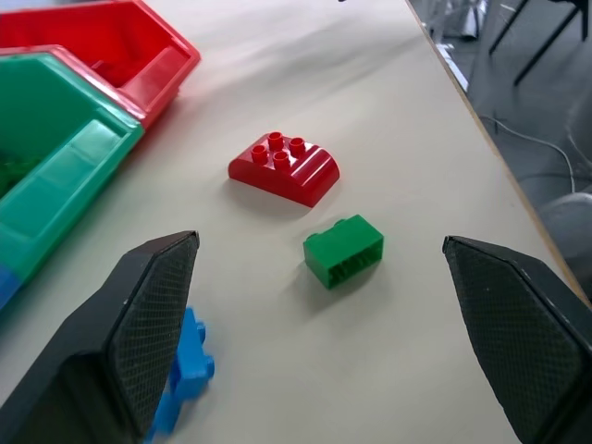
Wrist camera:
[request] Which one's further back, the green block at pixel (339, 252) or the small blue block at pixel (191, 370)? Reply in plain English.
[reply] Of the green block at pixel (339, 252) and the small blue block at pixel (191, 370), the more distant from the viewpoint is the green block.
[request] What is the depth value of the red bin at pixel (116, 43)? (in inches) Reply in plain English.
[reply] Relative to the camera, the red bin at pixel (116, 43) sits at a depth of 12.5 inches.
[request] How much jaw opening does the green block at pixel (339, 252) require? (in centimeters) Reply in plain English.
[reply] The width across the green block at pixel (339, 252) works out to 2.4 centimeters.
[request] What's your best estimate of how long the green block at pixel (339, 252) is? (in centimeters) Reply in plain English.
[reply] Judging from the image, the green block at pixel (339, 252) is about 3.5 centimeters long.
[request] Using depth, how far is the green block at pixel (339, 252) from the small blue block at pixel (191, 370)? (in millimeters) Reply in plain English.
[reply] Measured point to point, the green block at pixel (339, 252) and the small blue block at pixel (191, 370) are 77 millimeters apart.
